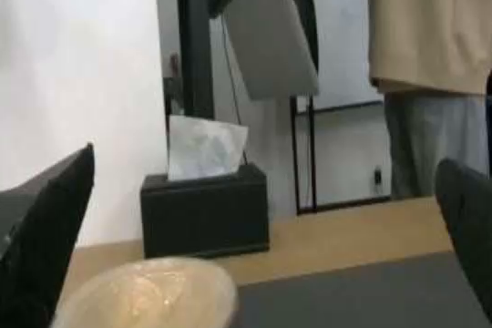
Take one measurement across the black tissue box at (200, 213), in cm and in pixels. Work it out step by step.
Actual size ≈ 19.5 cm
Opposite edges: (142, 218), (267, 208)
Size in pixels = √((267 - 142)² + (218 - 208)²) = 125 px
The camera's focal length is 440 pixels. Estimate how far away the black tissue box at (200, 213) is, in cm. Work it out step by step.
Distance from the camera = focal length · actual size / size in pixels = 440 · 19.5 / 125 = 68.6 cm
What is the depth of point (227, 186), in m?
0.69
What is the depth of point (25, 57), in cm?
79.8
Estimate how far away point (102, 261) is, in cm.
74.9
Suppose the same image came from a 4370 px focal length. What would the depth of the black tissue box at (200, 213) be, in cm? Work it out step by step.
Distance from the camera = focal length · actual size / size in pixels = 4370 · 19.5 / 125 = 681.7 cm
